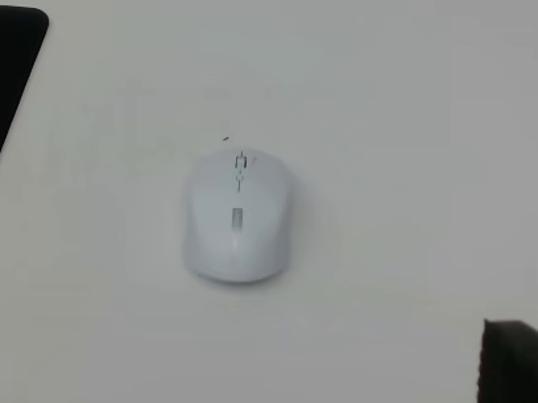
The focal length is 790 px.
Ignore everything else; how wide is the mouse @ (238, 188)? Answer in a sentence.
The physical width of the mouse @ (238, 188) comes out to 0.058 m.
